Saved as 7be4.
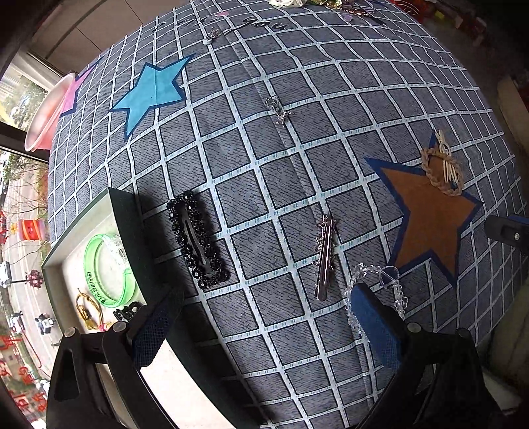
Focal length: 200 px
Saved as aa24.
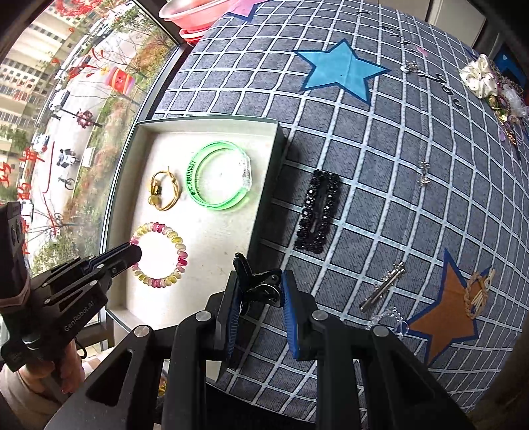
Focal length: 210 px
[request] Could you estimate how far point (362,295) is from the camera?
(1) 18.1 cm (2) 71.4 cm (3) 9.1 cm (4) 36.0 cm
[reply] (1)
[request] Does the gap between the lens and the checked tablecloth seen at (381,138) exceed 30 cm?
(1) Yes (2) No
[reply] (2)
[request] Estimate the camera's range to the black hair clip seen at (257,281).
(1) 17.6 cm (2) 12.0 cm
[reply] (2)
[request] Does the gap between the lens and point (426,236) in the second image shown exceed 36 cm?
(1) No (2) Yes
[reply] (1)
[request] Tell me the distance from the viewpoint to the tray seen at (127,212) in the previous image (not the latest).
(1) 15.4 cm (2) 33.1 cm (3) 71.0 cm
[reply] (1)
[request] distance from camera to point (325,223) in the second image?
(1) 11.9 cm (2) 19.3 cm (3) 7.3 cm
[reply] (2)
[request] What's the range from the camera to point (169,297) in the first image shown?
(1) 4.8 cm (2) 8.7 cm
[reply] (2)
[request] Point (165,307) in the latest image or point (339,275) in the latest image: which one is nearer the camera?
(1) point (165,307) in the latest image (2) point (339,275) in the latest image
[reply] (2)
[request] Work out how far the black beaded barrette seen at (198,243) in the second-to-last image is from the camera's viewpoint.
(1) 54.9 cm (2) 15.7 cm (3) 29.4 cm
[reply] (2)
